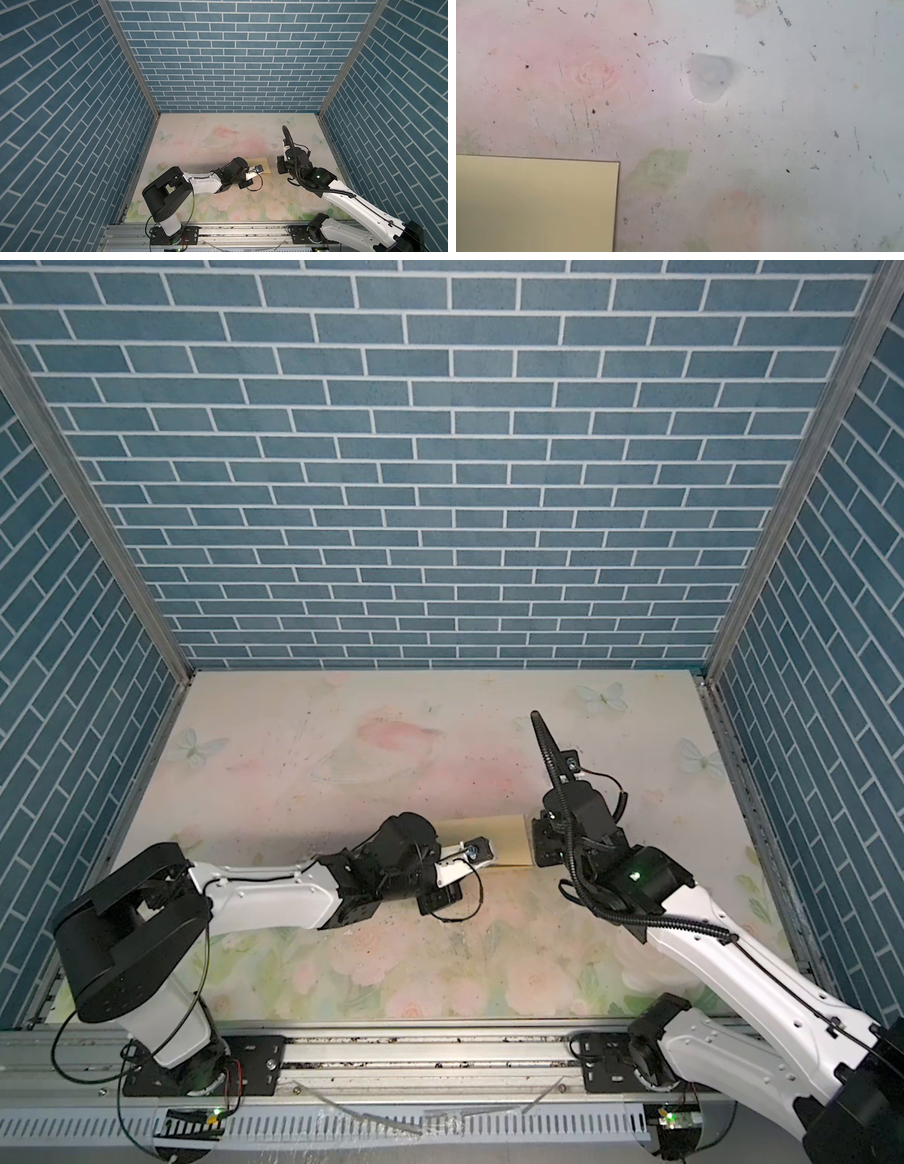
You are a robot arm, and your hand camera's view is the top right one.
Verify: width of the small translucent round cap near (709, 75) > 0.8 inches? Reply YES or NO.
YES.
